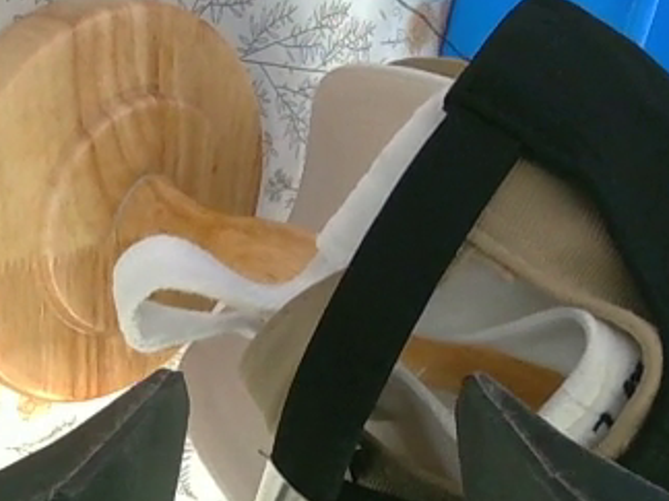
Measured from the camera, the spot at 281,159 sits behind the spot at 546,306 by 25.1 cm.
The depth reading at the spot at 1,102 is 24.3 cm.
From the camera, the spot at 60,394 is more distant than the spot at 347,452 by 13.4 cm.
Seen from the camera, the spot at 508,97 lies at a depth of 16.9 cm.
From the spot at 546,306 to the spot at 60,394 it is 20.4 cm.
